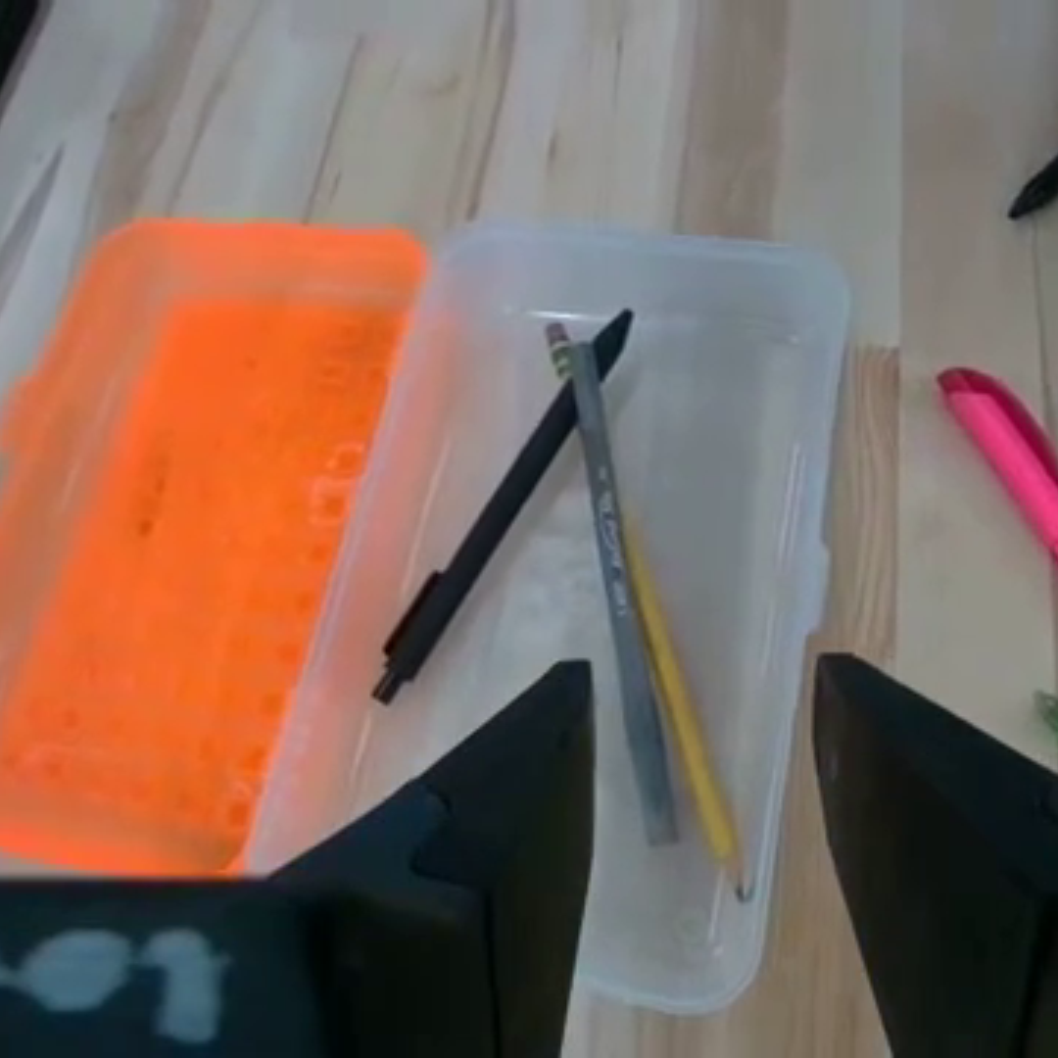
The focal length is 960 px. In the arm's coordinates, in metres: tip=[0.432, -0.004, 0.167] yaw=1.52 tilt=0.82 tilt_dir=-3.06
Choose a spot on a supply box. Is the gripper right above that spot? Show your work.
Supply box: pixel (683, 559)
Going straight down, the gripper lands at: (753, 872)
Gap right in the picture ≈ -0.016 m
Gap up in the picture ≈ 0.093 m
Picture right, in the arm's axes = (cos(yaw), sin(yaw)) = (cos(1.52), sin(1.52)) = (0.051, 0.999)
Picture up, in the arm's axes = (-sin(yaw), cos(yaw)) = (-0.999, 0.051)
Move = gap right · picture right + gap up · picture up = -0.016 · (0.051, 0.999) + 0.093 · (-0.999, 0.051) = (-0.094, -0.011) m
Goal = tip + move = (0.432, -0.004) + (-0.094, -0.011) = (0.338, -0.015) m
Length of the move = √((-0.094)² + (-0.011)²) = 0.095 m
Lined up (within 0.02 m)? 0.095 ≥ 0.02, so no
